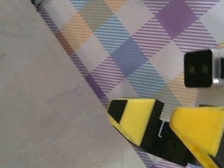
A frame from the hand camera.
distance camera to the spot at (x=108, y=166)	51.9 cm
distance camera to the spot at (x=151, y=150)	27.4 cm
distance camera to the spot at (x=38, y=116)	45.9 cm
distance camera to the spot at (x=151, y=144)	27.4 cm
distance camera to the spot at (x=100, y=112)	65.7 cm
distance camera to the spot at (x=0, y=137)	36.4 cm
